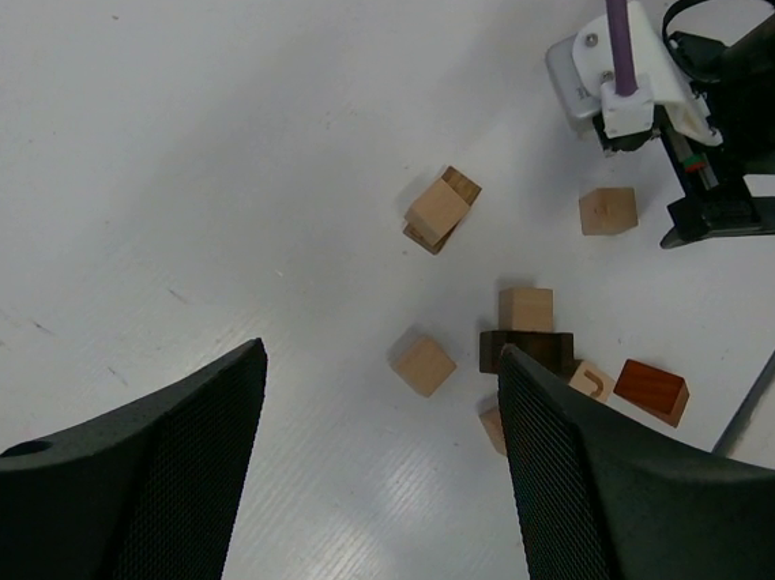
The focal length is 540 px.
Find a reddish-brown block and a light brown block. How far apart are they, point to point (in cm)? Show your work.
Reddish-brown block: at (661, 392), depth ≈ 38.6 cm
Light brown block: at (424, 366), depth ≈ 35.4 cm
Offset in the image plane ≈ 17.6 cm
Depth offset = 38.6 − 35.4 = 3.2 cm
Distance = √(offset in the image plane² + depth offset²) = √(17.6² + 3.2²) = 17.9 cm
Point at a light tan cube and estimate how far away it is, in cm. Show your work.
Pixel: (436, 213)
Edges: (418, 230), (456, 193)
Apparent span = √((456 − 418)² + (230 − 193)²) = 53 px
Physical span ≈ 3.5 cm
Depth = focal length × physical span / apparent span = 540 × 3.5 / 53 = 35.7 cm
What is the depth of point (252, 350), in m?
0.14
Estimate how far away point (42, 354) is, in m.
0.35
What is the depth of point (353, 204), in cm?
39.1
